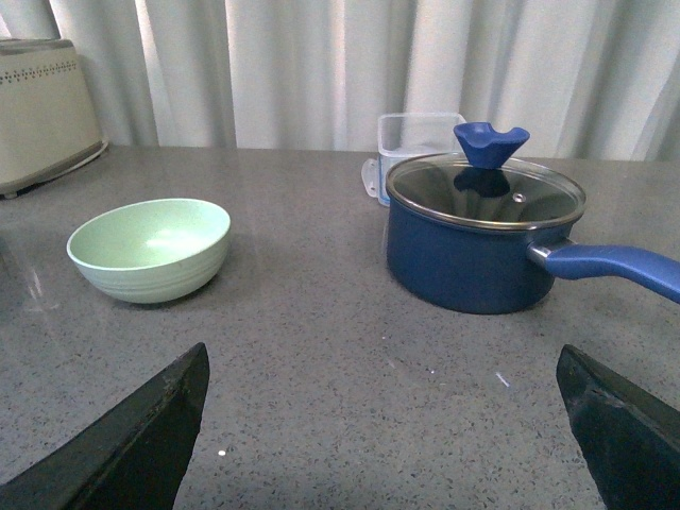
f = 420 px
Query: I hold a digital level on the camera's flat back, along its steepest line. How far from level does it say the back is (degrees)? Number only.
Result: 60
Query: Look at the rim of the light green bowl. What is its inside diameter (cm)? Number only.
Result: 12.9
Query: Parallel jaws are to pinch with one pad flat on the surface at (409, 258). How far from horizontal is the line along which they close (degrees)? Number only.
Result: 3
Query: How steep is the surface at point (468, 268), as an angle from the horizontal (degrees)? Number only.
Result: 85
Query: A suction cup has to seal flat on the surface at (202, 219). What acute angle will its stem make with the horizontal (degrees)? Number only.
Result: 14
